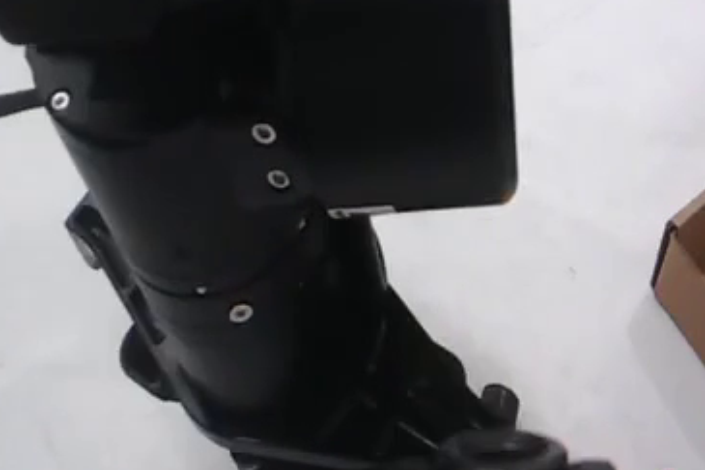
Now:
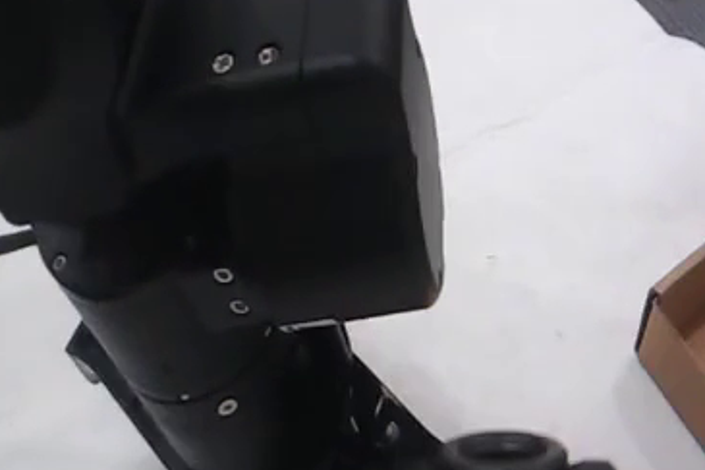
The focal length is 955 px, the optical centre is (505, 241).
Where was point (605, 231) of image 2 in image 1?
[620, 162]
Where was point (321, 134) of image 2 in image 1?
moved
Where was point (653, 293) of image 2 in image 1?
[671, 225]
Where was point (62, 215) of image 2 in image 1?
moved
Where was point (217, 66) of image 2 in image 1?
moved
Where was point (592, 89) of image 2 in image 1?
[605, 14]
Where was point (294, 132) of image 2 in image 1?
moved
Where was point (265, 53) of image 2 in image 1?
moved
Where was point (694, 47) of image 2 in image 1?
out of view
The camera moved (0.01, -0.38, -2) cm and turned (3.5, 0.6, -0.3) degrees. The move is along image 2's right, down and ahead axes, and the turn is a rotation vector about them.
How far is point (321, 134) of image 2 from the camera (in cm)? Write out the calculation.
Same point in image 1: it moved, so can't triangulate
Depth by eye ≈ 21.5 cm
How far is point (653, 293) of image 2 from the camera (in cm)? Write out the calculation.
Same point in image 1: (671, 225)
Lens distortion: small
With the camera's turn undone = (671, 225) rotated by (-3.5, -0.6, 0.3) degrees = (661, 284)
Shift in y = 284 - 293 = -9 px, too small to triangulate
Depth by eye ≈ 41.5 cm
